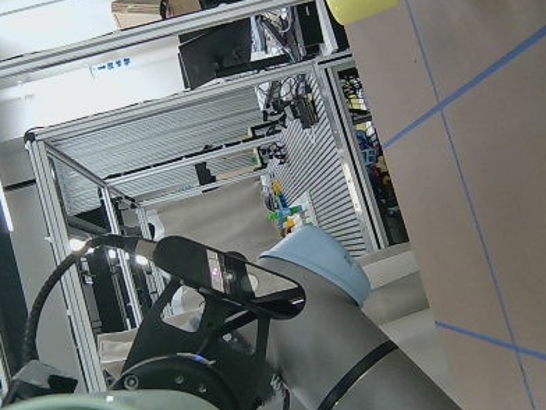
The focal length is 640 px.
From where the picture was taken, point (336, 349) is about 43.1 cm away.
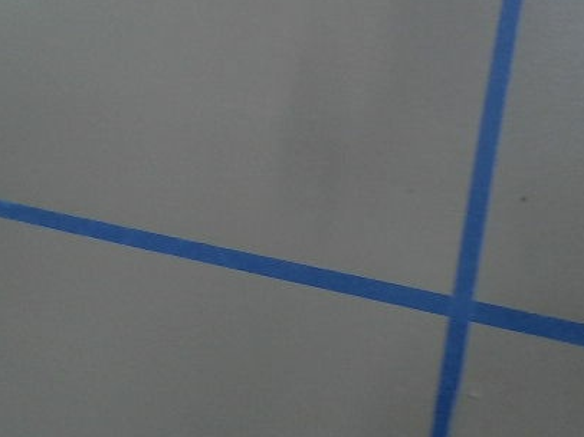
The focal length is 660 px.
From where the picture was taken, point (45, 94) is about 41.2 cm away.
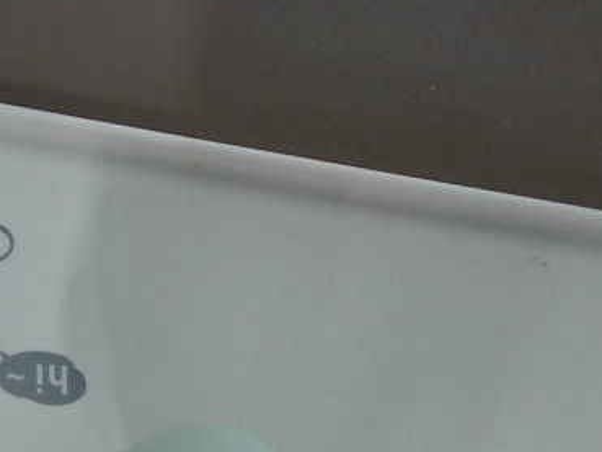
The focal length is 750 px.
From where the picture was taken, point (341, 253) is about 22.0 cm away.
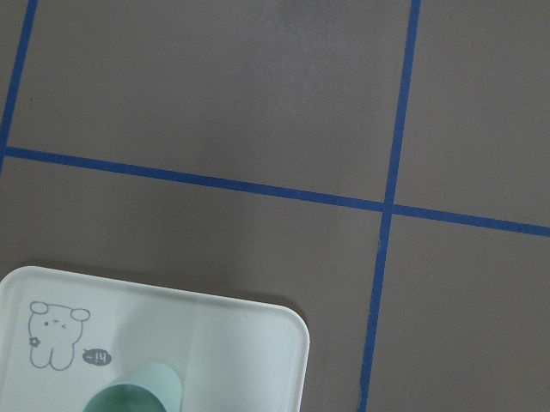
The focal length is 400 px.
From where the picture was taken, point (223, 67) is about 41.6 cm away.
